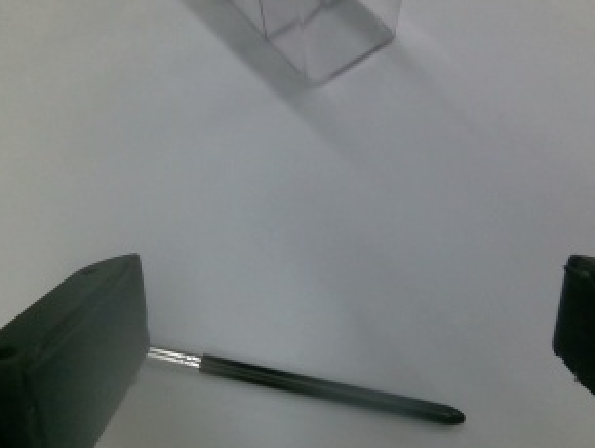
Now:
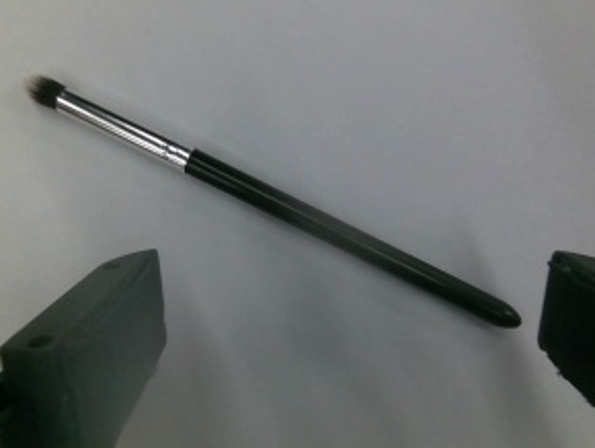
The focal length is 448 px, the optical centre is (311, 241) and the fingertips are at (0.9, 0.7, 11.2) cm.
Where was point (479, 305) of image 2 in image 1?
[428, 412]
